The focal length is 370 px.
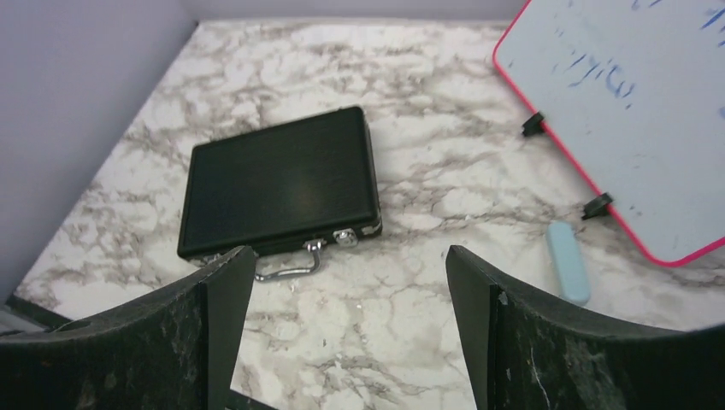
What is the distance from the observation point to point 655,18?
412 mm

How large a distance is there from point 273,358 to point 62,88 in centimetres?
65.7

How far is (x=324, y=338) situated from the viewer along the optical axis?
1.609 ft

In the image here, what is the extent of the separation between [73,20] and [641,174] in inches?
38.06

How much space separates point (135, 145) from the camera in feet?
2.480

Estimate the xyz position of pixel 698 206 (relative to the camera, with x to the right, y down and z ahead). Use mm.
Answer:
(338, -1, 372)

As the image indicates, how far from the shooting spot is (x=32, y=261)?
698mm

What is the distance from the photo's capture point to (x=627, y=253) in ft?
1.483

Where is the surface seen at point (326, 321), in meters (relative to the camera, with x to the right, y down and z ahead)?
(-0.052, 0.154, 0.500)

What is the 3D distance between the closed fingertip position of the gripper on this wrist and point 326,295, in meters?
0.385

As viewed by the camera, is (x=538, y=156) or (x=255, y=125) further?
(x=255, y=125)

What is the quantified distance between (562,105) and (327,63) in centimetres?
43.8

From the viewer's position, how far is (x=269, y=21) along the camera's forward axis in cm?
84.6

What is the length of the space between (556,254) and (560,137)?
17.6 centimetres

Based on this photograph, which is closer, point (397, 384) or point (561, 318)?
point (561, 318)

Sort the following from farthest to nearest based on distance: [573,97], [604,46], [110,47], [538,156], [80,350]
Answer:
[110,47] → [538,156] → [573,97] → [604,46] → [80,350]

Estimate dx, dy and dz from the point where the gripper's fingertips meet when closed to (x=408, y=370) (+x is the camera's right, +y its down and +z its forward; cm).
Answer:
(5.8, 17.9, 30.0)

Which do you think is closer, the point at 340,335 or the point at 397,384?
the point at 397,384

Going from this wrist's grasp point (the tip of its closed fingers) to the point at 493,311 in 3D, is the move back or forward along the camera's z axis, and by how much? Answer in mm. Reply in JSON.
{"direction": "back", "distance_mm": 54}

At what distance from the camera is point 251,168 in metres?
0.571

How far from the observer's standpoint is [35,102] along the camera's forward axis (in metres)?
0.663

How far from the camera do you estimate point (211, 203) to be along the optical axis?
55.8 centimetres

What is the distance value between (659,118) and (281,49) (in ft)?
2.213

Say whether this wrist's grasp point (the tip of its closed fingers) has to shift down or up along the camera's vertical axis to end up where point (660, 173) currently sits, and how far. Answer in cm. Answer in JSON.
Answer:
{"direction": "up", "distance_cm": 5.6}

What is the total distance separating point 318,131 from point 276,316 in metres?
0.281

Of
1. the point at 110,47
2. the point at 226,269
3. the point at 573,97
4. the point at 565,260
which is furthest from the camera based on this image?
the point at 110,47

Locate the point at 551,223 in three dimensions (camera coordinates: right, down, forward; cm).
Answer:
(23.0, 2.0, 45.5)
